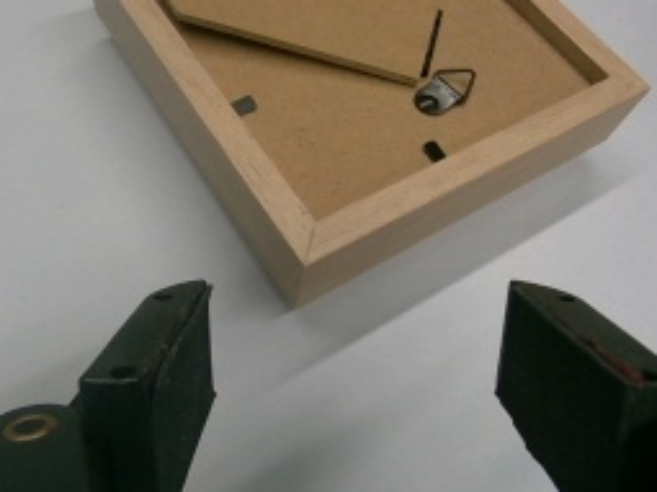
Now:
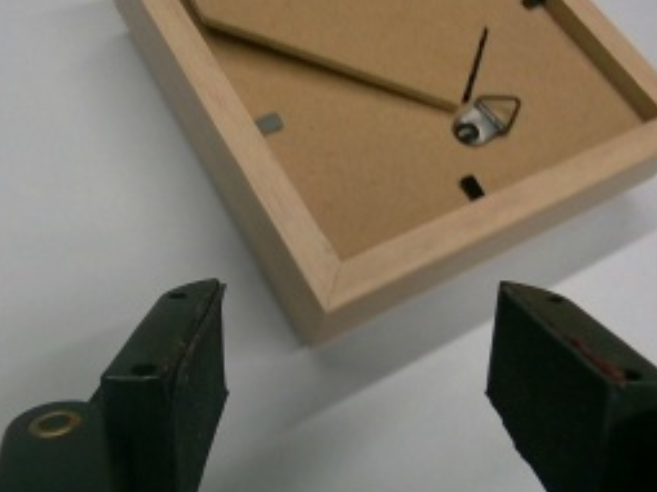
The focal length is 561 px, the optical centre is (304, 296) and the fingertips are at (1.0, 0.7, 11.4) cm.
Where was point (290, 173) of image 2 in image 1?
[266, 148]
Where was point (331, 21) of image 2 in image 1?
[295, 11]
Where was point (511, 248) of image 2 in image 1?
[479, 209]
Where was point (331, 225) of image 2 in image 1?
[306, 191]
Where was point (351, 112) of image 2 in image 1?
[319, 91]
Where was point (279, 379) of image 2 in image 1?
[265, 347]
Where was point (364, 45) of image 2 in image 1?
[328, 30]
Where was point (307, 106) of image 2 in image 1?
[279, 88]
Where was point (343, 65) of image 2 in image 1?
[309, 49]
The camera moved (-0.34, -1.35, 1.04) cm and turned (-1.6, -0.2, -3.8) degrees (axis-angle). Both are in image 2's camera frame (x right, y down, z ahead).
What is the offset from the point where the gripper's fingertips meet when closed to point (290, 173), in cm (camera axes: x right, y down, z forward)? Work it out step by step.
Same point in image 1: (266, 148)
Lens distortion: small
With the camera's turn undone = (266, 148) rotated by (1.6, 0.2, 3.8) degrees = (278, 129)
Parallax in y = 129 - 173 = -44 px
Pixels from centre = 129 - 296 = -167 px
Depth = (focal length × move down - pixels from centre × move ahead) / parallax = (561 × (-1.35) - (-167) × 1.04) / (-44) = (-757.35 - (-173.68)) / (-44) = -583.67 / (-44) = 13.3 cm
Right of the camera = (x - centre x) × depth / focal length = (290 - 304) × 13.3 / 561 = -0.3 cm
Down from the camera = (y - centre y) × depth / focal length = (173 - 296) × 13.3 / 561 = -2.9 cm
From the fingertips = (right, down, depth) - fingertips = (-0.3, -2.9, 13.3) - (1.0, 0.7, 11.4) = (-1.3, -3.6, 1.9) cm
Is that point where the fingertips would close? no
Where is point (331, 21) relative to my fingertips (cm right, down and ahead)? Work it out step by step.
Same point in image 1: (295, 11)
Lens distortion: small
With the camera's turn undone = (295, 11) rotated by (1.6, 0.2, 3.8) degrees = (317, -9)
Parallax in y = -9 - 21 = -30 px
Pixels from centre = -9 - 296 = -305 px
Depth = (focal length × move down - pixels from centre × move ahead) / parallax = (561 × (-1.35) - (-305) × 1.04) / (-30) = (-757.35 - (-317.2)) / (-30) = -440.15 / (-30) = 14.7 cm
Right of the camera = (x - centre x) × depth / focal length = (331 - 304) × 14.7 / 561 = 0.7 cm
Down from the camera = (y - centre y) × depth / focal length = (21 - 296) × 14.7 / 561 = -7.2 cm
From the fingertips = (right, down, depth) - fingertips = (0.7, -7.2, 14.7) - (1.0, 0.7, 11.4) = (-0.3, -7.9, 3.3) cm
Is that point where the fingertips would close? no
